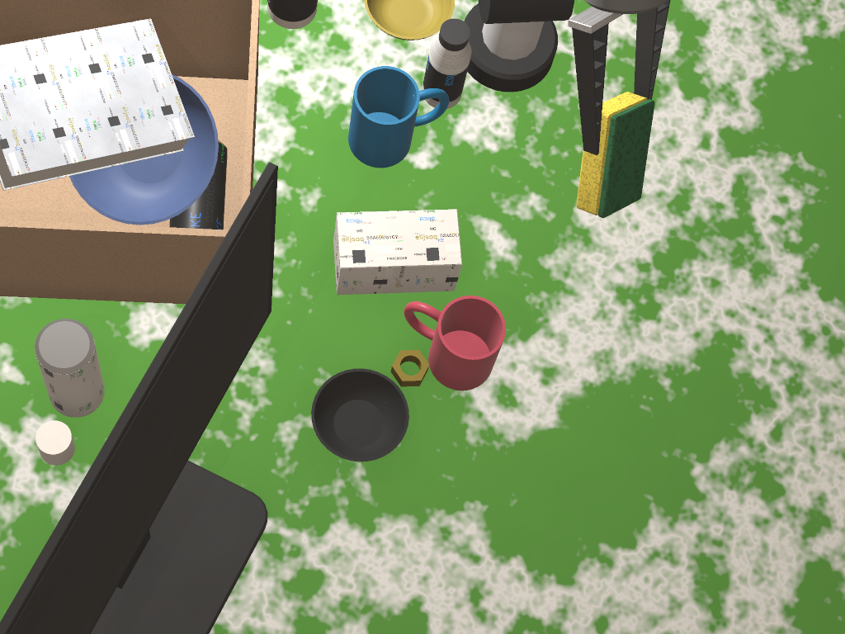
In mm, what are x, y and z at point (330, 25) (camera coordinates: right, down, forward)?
(-98, -311, 1884)

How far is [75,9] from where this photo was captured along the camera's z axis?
1.719 meters

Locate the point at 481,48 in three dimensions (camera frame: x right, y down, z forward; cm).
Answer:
(6.2, -28.1, 185.2)

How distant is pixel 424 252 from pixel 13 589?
50.2cm

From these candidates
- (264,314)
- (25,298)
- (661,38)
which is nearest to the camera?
(661,38)

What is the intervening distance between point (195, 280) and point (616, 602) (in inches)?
19.95

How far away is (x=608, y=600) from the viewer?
1686mm

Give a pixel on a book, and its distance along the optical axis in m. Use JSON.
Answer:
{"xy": [87, 103], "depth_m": 1.632}

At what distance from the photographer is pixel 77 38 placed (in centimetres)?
164.8

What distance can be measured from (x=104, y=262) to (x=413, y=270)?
297 mm

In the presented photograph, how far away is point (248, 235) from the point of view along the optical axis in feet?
4.539

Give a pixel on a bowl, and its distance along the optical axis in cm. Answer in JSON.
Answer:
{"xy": [360, 414], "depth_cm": 172.5}

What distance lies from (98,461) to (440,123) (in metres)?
0.706

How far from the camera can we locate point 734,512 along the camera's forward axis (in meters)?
1.730

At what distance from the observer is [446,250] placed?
172.6cm

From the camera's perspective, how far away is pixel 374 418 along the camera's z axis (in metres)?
1.725

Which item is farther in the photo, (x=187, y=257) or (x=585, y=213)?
(x=585, y=213)

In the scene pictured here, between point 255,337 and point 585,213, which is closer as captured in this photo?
point 255,337

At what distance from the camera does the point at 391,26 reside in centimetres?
188.7
